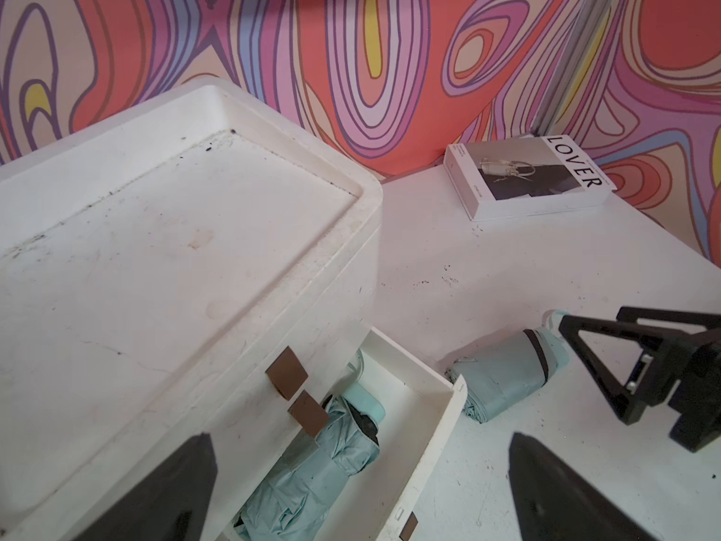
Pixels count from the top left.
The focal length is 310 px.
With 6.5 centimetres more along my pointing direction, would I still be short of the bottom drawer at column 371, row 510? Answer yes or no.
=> yes
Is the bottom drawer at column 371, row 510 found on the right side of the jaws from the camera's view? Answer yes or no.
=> yes
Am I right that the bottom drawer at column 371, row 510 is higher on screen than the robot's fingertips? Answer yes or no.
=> no
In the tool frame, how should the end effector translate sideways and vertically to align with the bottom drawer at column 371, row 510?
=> right 1.2 centimetres / down 25.8 centimetres
